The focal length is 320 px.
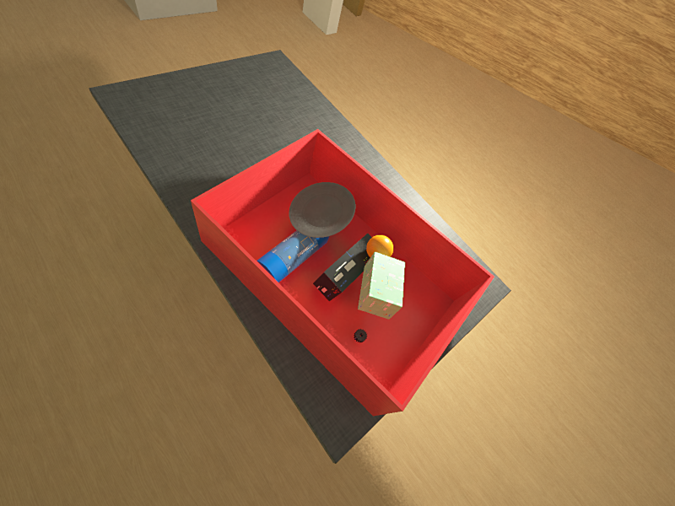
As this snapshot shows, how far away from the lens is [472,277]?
82.3 centimetres

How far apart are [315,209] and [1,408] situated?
132.8 cm

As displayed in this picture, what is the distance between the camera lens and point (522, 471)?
1.424 meters

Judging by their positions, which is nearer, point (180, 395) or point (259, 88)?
point (259, 88)

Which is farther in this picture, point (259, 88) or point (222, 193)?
point (259, 88)

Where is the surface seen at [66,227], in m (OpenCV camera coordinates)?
(-1.249, -0.119, 1.491)

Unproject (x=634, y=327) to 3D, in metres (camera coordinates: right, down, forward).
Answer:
(1.807, 0.455, 1.973)

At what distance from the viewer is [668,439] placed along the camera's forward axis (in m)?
1.660

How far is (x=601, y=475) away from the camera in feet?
4.904

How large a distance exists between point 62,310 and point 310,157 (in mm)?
1220

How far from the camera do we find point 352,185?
3.038ft

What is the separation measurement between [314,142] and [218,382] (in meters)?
1.027

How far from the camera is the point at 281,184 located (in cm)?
94.1

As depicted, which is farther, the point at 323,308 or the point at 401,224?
the point at 401,224

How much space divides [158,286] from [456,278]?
4.173 feet

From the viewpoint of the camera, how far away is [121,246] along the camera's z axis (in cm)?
150.5

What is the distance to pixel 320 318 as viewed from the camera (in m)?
0.809
